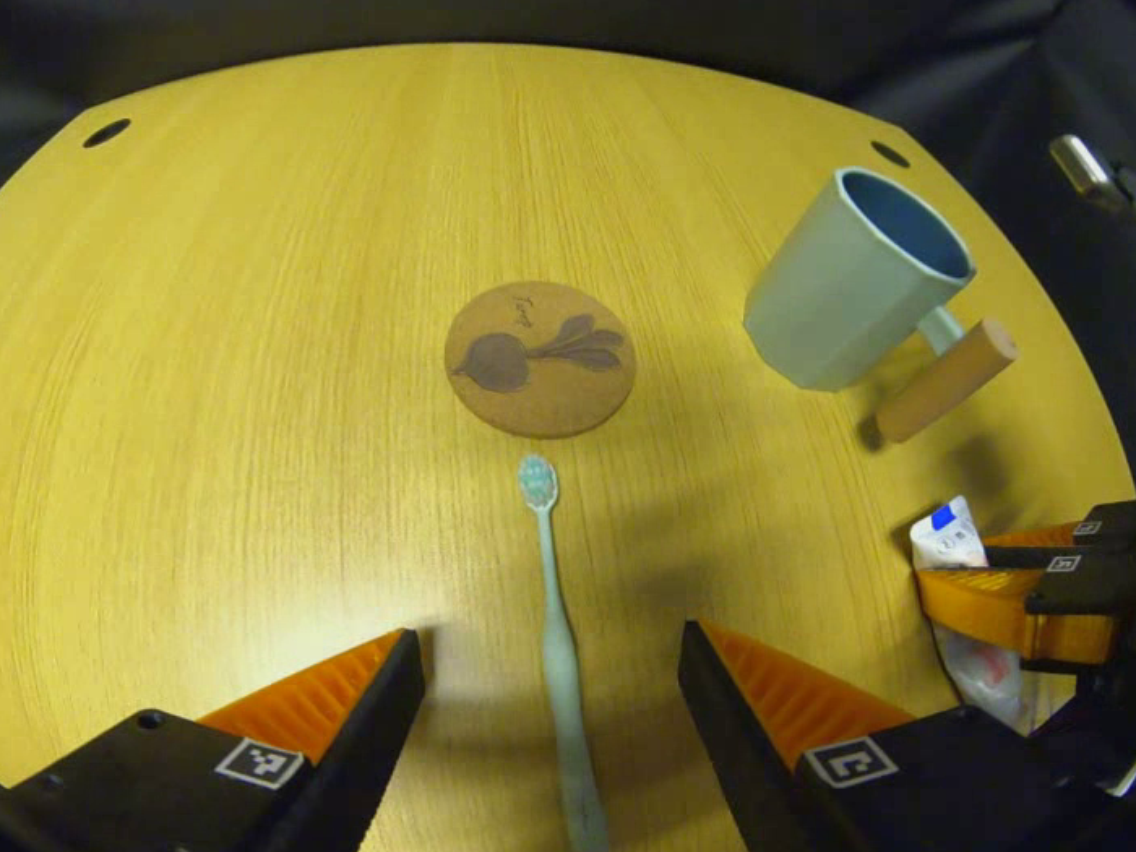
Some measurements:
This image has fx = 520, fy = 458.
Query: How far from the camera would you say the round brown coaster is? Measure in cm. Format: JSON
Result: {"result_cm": 21.5}
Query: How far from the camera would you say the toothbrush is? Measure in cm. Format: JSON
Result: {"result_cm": 18.6}
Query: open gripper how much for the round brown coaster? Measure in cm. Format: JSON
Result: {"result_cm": 8.0}
